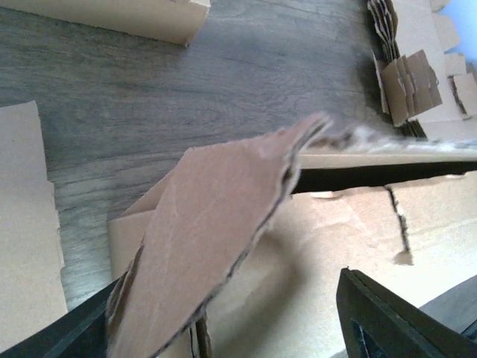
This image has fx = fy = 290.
Is the box at 378,230 beyond where the jaws end up after a 0.6 inches advance along their pointing direction? yes
Does the box at 378,230 lie left or right of the jaws? Measured against the claw, the box at 378,230 lies right.
